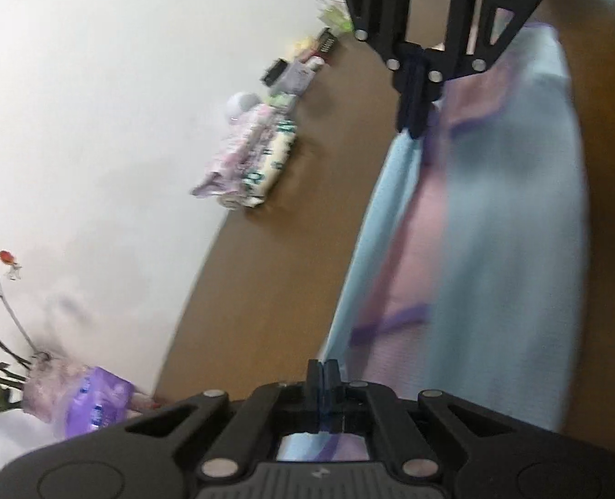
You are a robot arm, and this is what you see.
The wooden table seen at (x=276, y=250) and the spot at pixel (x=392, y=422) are 341 mm apart.
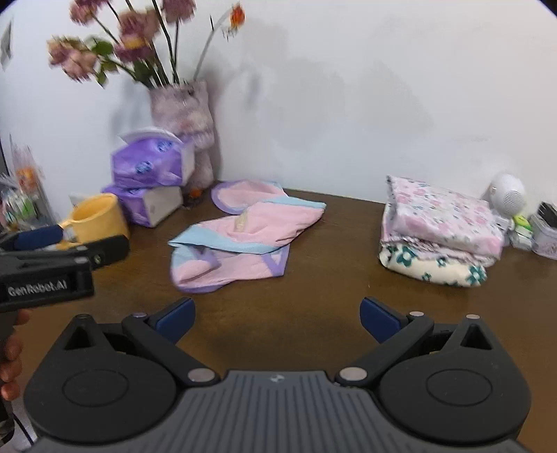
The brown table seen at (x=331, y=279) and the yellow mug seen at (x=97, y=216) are 370 mm apart.
